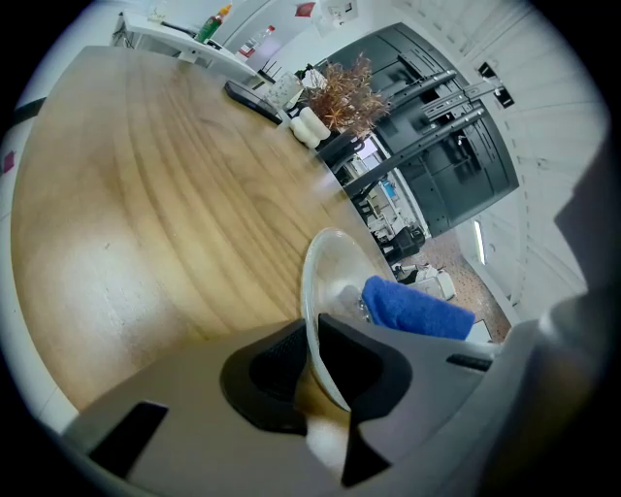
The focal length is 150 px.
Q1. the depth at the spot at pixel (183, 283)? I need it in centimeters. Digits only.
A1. 6.1

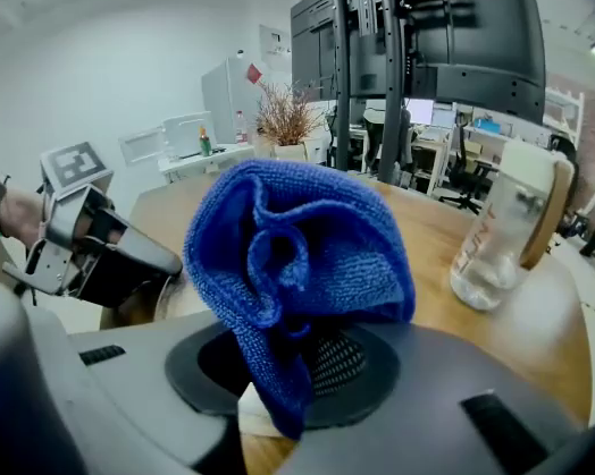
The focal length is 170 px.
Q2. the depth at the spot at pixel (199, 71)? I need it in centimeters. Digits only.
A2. 112.7

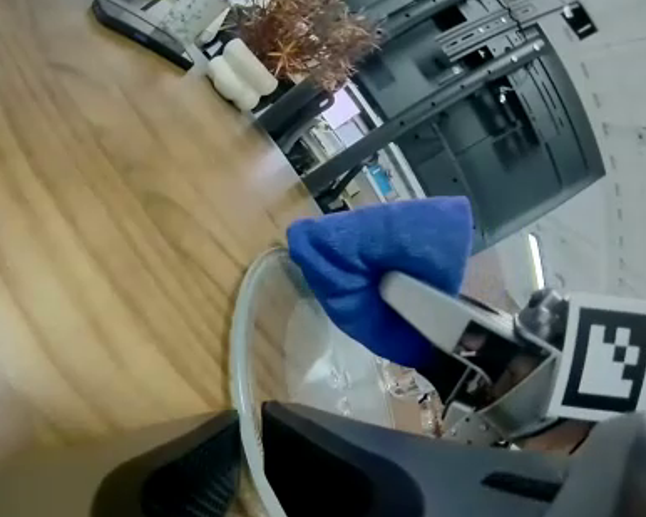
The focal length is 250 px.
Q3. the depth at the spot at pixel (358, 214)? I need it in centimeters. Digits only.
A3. 20.9

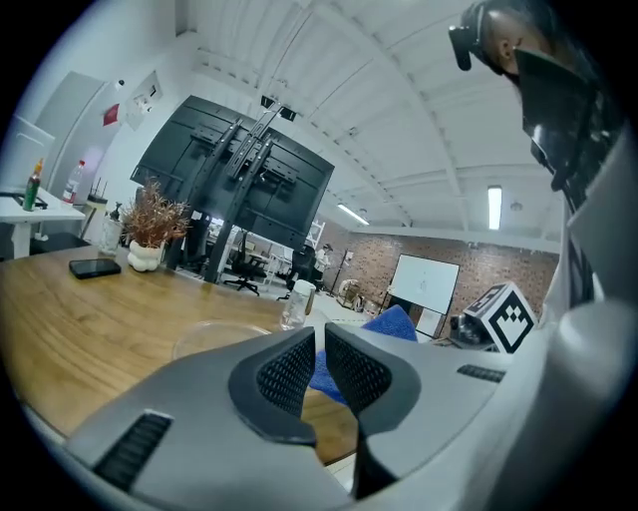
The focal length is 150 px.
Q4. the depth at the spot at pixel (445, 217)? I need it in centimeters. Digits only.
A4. 290.2

